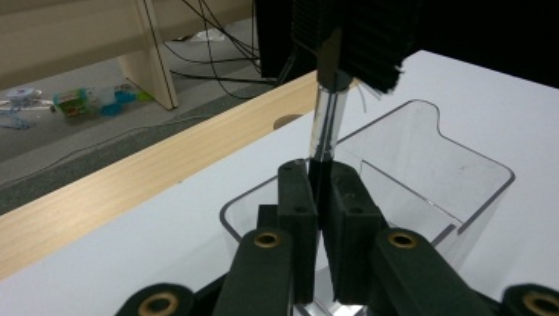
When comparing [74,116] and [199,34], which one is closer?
[74,116]

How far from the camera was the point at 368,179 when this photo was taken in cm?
17.3

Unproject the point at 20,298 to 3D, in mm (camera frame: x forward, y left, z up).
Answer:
(207, 162, -88)

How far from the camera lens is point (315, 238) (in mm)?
81

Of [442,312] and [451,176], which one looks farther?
[451,176]

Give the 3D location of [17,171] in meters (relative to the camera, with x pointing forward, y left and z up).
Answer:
(1.335, 1.051, -0.056)

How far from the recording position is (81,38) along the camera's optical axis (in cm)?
123.8

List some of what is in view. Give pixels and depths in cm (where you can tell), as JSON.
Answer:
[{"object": "thin brush", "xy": [329, 112], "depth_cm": 8.9}, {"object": "clear plastic organizer", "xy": [437, 164]}]

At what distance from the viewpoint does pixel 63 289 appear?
21.0 centimetres

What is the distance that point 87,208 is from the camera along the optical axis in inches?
11.54

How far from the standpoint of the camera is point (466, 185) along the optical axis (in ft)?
0.568

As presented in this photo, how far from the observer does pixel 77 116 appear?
1.647m

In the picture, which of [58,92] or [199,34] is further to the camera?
[199,34]

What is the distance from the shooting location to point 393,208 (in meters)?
0.167

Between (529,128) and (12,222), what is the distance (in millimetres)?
487

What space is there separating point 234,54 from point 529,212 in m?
2.051

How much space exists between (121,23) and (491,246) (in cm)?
144.2

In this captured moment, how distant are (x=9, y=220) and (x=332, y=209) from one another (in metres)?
0.316
